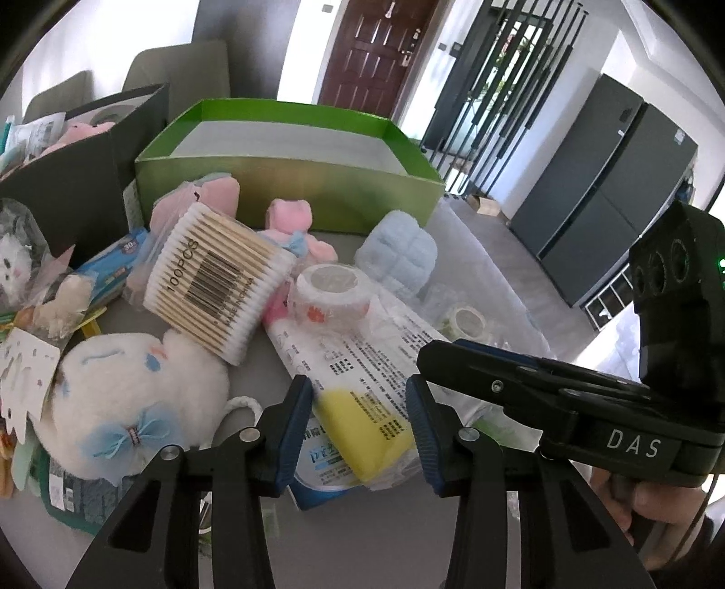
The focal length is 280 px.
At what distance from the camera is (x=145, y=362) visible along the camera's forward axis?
9.6 cm

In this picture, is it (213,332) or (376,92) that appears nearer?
(213,332)

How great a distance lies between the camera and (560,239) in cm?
160.8

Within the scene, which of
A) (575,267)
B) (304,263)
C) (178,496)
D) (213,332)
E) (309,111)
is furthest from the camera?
(575,267)

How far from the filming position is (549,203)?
1613mm

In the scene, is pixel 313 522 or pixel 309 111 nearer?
pixel 313 522

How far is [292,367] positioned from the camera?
0.120 m

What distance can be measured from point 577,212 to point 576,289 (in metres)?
0.550

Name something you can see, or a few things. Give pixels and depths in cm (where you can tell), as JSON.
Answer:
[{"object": "green box", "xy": [290, 181], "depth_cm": 18.5}, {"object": "blue packet", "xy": [119, 265]}, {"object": "cotton swab pack", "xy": [213, 281], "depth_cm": 12.9}, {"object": "white wrapped pack", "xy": [363, 363], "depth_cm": 12.1}]

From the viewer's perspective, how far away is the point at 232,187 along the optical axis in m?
0.159

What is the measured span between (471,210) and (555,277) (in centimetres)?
86.4

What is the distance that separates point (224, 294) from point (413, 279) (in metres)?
0.121

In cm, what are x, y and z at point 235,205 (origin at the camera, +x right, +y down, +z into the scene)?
(-8.7, -7.2, 17.1)

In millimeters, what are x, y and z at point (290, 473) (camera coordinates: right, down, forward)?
(-20, 48, 70)

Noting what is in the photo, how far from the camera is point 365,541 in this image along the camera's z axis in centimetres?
10.6

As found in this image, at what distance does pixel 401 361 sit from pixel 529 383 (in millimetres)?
58

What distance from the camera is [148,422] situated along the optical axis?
0.260 ft

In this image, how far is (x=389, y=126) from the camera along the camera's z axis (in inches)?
12.57
